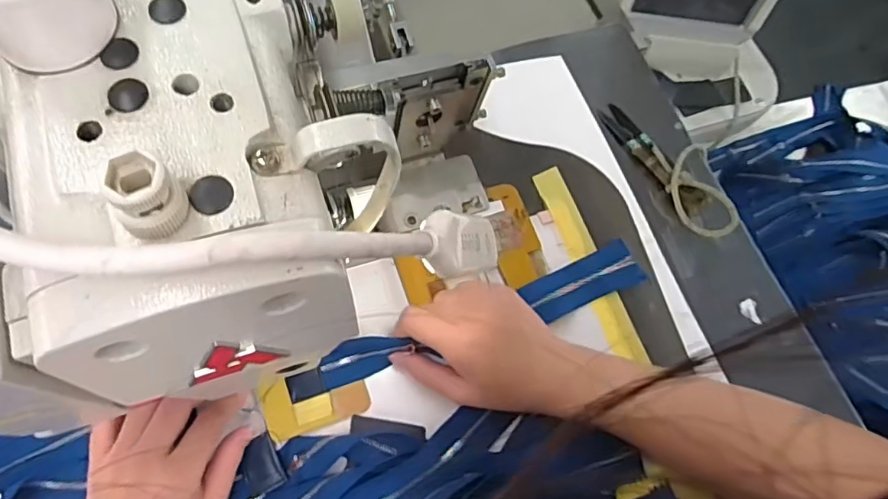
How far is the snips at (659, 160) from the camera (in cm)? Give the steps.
Endpoints: (609, 105), (700, 213)
True size ≈ 12.0 cm
Size in the image = √((700 - 609)² + (213 - 105)²) = 141 px
Focal length ≈ 570 px
Distance from the camera = focal length × true size / size in the image = 570 × 12.0 / 141 = 48.5 cm
